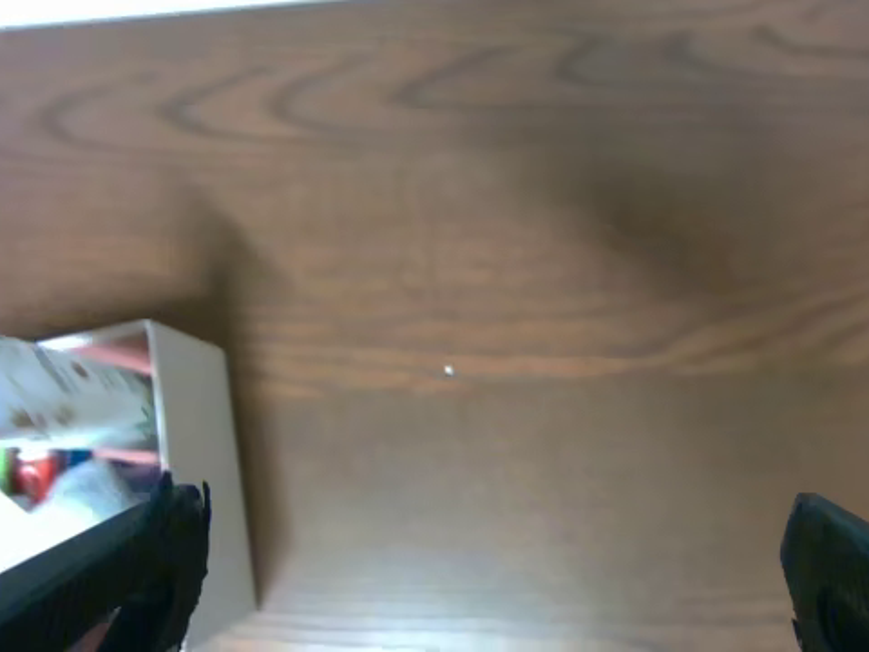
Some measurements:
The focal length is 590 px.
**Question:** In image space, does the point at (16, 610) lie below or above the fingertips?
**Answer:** below

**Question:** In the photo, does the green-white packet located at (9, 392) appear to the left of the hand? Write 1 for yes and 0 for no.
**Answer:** 1

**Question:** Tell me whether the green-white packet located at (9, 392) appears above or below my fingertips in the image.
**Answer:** above

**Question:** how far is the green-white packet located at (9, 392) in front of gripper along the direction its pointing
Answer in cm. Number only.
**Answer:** 16.3

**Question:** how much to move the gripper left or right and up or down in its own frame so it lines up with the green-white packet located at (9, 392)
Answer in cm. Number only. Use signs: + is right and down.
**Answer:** -22.9, 7.2

